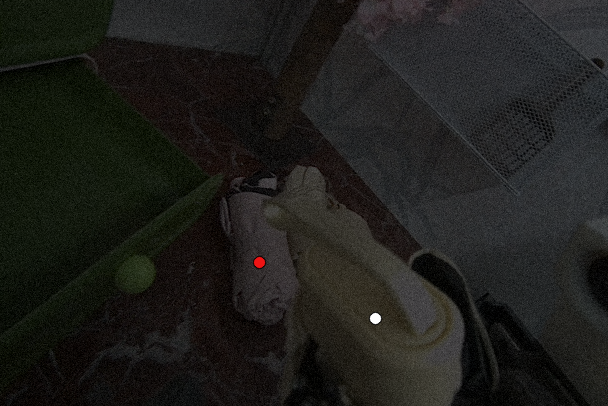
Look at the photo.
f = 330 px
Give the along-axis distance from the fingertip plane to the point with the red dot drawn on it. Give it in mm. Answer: 224
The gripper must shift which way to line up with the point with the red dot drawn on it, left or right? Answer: left
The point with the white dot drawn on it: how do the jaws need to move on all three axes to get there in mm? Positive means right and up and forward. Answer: +6, +31, -5
